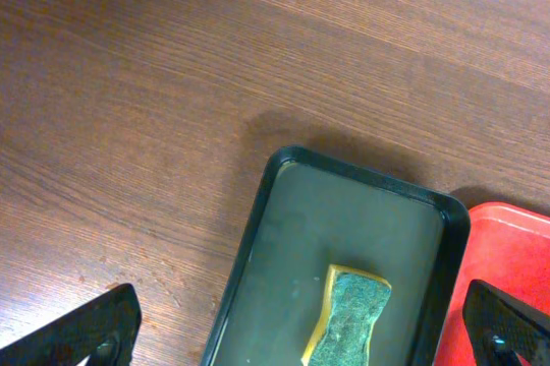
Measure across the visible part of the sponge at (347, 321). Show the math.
True size ≈ 4.7 cm
Edges: (321, 314), (372, 329)
Size in pixels = √((372 - 321)² + (329 - 314)²) = 53 px
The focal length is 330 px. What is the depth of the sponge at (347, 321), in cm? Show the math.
Depth = focal length × true size / size in pixels = 330 × 4.7 / 53 = 29.3 cm
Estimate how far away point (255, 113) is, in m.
0.34
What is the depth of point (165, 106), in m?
0.34
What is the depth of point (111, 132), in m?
0.33
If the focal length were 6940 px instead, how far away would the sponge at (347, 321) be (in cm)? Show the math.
Depth = focal length × true size / size in pixels = 6940 × 4.7 / 53 = 615.4 cm
